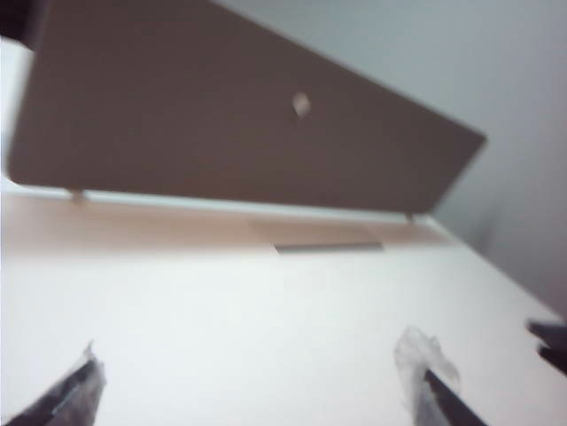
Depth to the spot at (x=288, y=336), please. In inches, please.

Maybe 22.4 in.

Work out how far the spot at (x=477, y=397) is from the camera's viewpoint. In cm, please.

About 65.4 cm from the camera.

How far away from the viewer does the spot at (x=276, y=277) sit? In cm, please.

The depth is 68.3 cm.

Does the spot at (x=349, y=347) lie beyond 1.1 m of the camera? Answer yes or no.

No

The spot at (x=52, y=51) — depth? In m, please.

The camera is 0.462 m from the spot at (x=52, y=51).

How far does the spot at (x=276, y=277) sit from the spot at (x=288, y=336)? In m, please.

Somewhere around 0.133 m.

